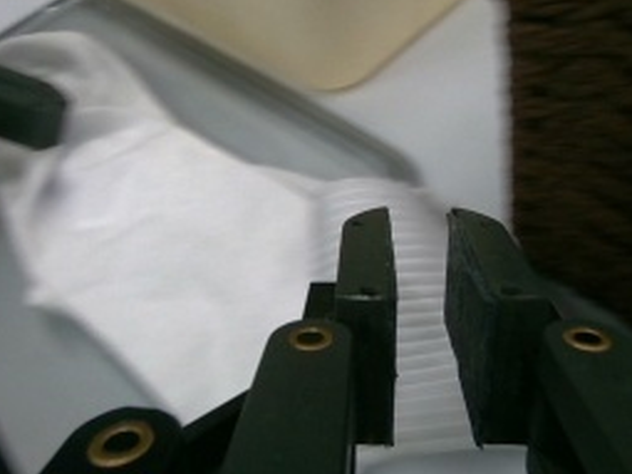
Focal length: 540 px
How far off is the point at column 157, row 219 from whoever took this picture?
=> About 0.210 m.
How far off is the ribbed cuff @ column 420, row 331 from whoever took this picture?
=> About 0.148 m.
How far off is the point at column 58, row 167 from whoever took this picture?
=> About 0.237 m.
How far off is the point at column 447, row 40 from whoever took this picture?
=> About 0.253 m.
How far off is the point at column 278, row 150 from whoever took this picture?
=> About 0.236 m.
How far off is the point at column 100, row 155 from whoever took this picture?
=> About 0.235 m.
